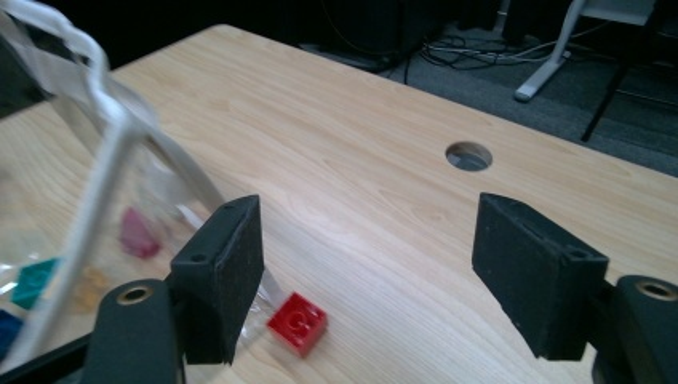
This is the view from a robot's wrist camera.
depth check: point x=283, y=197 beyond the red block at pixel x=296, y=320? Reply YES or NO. YES
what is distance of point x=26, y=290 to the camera The camera is 27.5 cm from point x=26, y=290.
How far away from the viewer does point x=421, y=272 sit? Estimated at 28.6 cm.
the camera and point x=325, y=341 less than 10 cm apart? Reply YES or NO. NO
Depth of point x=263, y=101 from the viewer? About 47.4 cm from the camera.
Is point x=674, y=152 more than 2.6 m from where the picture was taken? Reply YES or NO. NO
